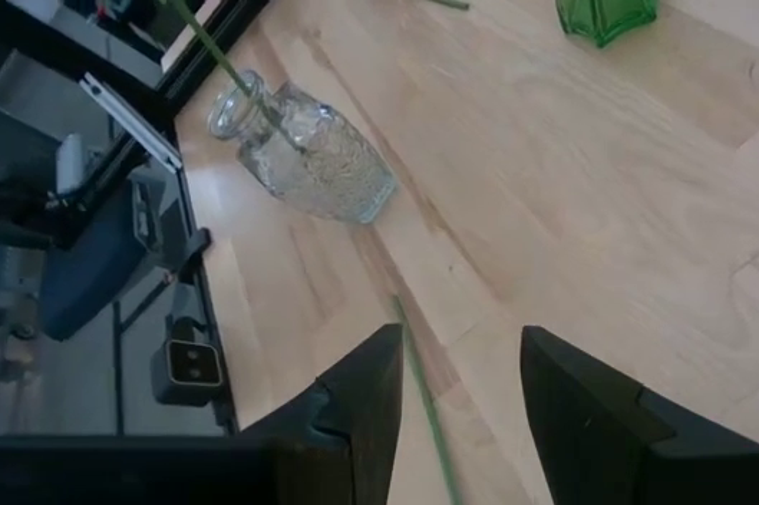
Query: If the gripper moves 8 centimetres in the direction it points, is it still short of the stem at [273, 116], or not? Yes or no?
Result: Yes.
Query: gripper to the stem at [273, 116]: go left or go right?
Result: I'd say left.
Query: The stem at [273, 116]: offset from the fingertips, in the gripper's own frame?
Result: Shift 9.9 centimetres to the left, 3.9 centimetres up and 19.3 centimetres forward.
